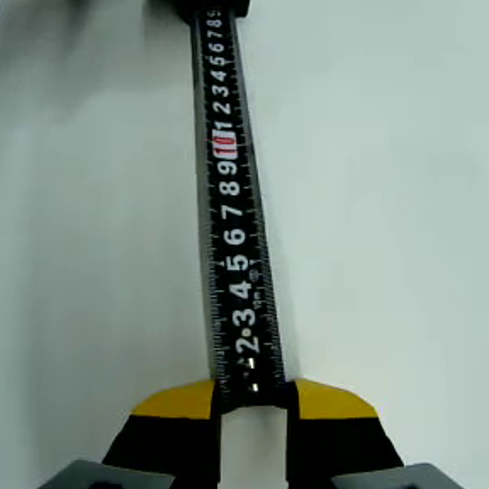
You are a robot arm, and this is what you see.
> Across, is the tape measure bigger than 5 cm?
no
> Let me know the depth of the tape measure. Measure in centimetres. Round it. Just the number.
11
